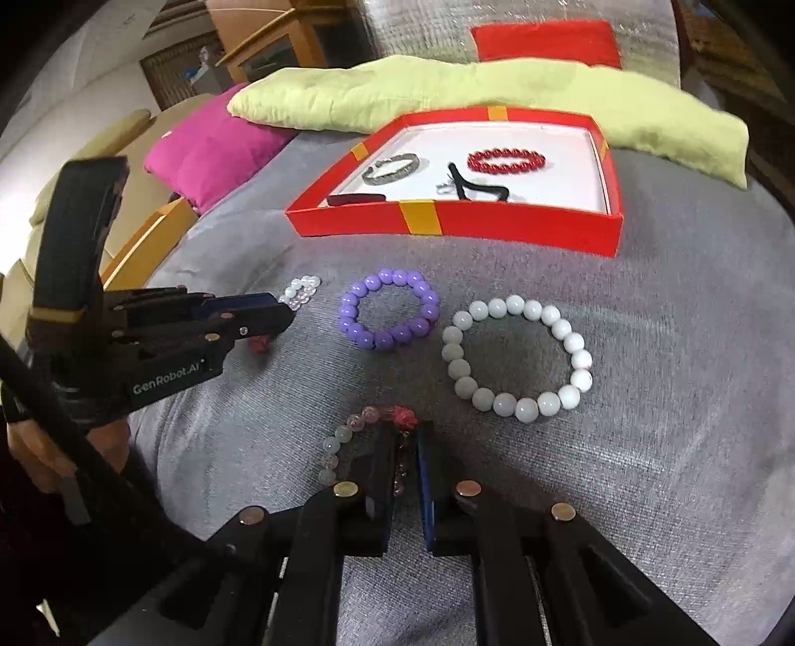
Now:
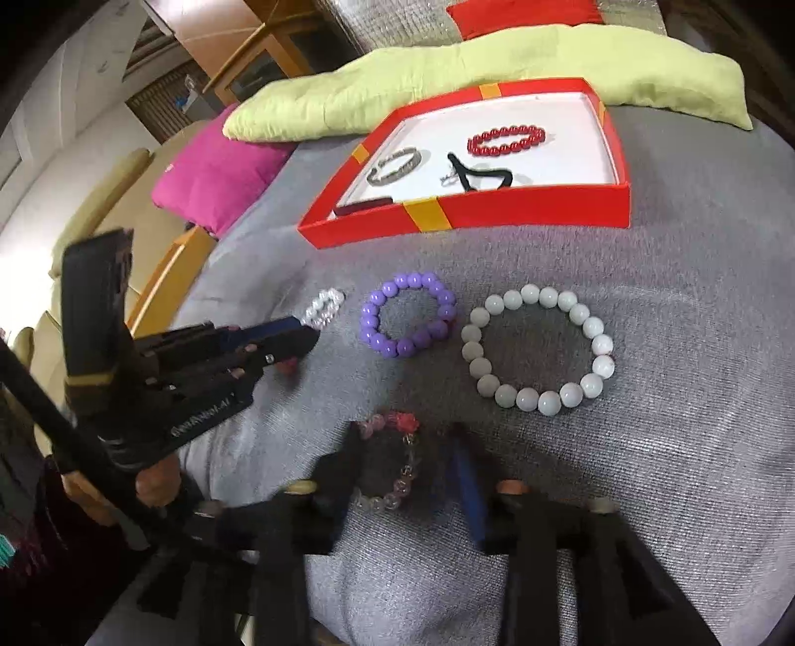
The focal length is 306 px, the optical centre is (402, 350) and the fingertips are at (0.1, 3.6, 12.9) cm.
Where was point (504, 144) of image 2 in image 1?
[504, 164]
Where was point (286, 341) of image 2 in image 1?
[261, 316]
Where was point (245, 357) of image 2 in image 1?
[220, 324]
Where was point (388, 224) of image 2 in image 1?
[379, 220]
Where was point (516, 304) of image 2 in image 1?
[500, 313]
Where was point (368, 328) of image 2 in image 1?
[346, 317]
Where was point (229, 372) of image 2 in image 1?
[202, 336]
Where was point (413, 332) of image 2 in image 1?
[393, 326]
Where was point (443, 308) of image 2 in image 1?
[427, 307]
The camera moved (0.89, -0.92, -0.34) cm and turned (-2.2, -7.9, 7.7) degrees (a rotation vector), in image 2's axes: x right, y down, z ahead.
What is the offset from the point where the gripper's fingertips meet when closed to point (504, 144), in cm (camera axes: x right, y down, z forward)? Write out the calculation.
In image 1: (504, 164)
Lens distortion: too large to triangulate
Depth ~ 19.8 cm
Right of the camera ~ 8.3 cm
Down from the camera ~ -16.8 cm
From the fingertips = (right, down, depth) - fingertips = (8.3, -16.8, 19.8) - (0.1, 3.6, 12.9) = (8.2, -20.4, 6.9) cm
If I closed now, would that point be between the fingertips? no
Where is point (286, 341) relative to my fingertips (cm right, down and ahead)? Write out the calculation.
In image 1: (261, 316)
Lens distortion: too large to triangulate
Depth ~ 17.8 cm
Right of the camera ~ -7.1 cm
Down from the camera ~ -0.6 cm
From the fingertips = (right, down, depth) - fingertips = (-7.1, -0.6, 17.8) - (0.1, 3.6, 12.9) = (-7.2, -4.2, 4.9) cm
If I closed now, would that point be between the fingertips? no
